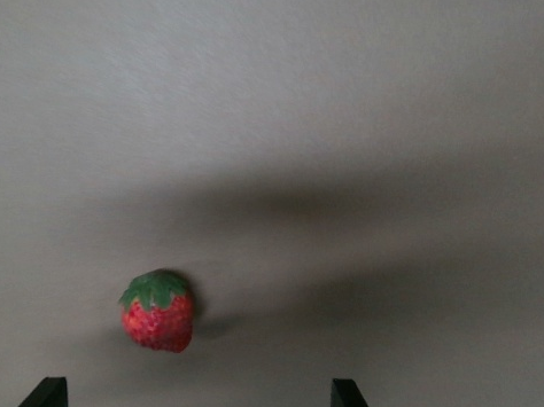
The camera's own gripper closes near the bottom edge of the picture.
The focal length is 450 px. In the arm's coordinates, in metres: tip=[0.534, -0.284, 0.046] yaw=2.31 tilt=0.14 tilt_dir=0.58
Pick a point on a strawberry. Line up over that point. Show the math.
Strawberry: at (157, 302)
Going straight down, the gripper lands at: (209, 325)
Offset right in the image: about -0.020 m
Offset up in the image: about 0.021 m
Image right, in the arm's axes = (cos(yaw), sin(yaw)) = (cos(2.31), sin(2.31)) = (-0.674, 0.739)
Image up, in the arm's axes = (-sin(yaw), cos(yaw)) = (-0.739, -0.674)
Move = offset right * image right + offset up * image up = -0.020 * (-0.674, 0.739) + 0.021 * (-0.739, -0.674) = (-0.002, -0.029) m
Target = tip + move = (0.534, -0.284) + (-0.002, -0.029) = (0.532, -0.313) m
Distance to move = sqrt((-0.002)^2 + (-0.029)^2) = 0.029 m
Already lined up (within 0.02 m)? 0.029 >= 0.02, so no
